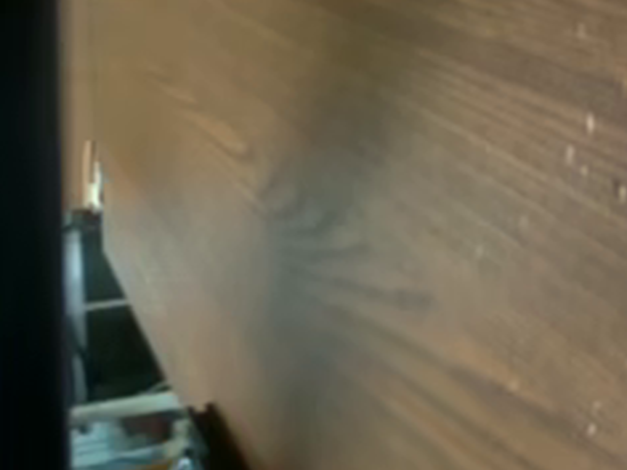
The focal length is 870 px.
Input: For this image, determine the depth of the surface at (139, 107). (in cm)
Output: Estimated at 65.1 cm.
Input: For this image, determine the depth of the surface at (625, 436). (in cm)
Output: Estimated at 22.7 cm.
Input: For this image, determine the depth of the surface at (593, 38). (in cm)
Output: Estimated at 22.3 cm.
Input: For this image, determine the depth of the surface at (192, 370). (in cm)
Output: Estimated at 59.6 cm.
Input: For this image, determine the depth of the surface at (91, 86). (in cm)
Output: Estimated at 81.2 cm.
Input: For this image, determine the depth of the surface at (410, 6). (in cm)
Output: Estimated at 29.3 cm.
